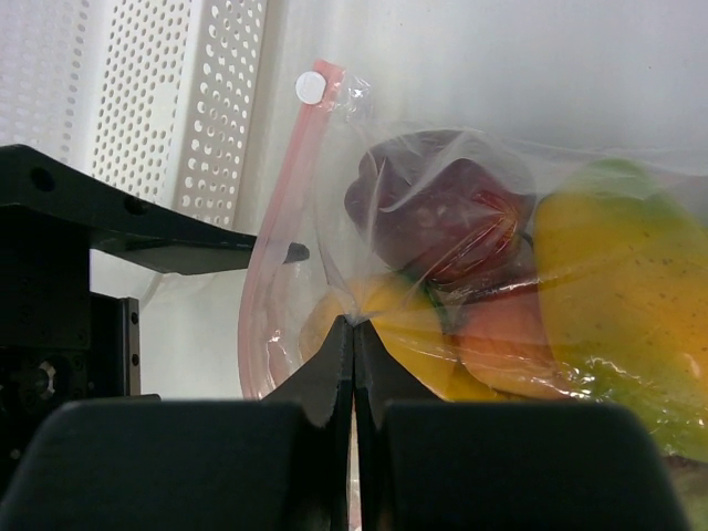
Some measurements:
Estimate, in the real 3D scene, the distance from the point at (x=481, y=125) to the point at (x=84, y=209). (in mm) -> Approximately 216 millimeters.
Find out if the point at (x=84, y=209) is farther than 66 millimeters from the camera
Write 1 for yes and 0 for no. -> 1
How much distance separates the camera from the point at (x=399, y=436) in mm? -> Approximately 33 millimeters.
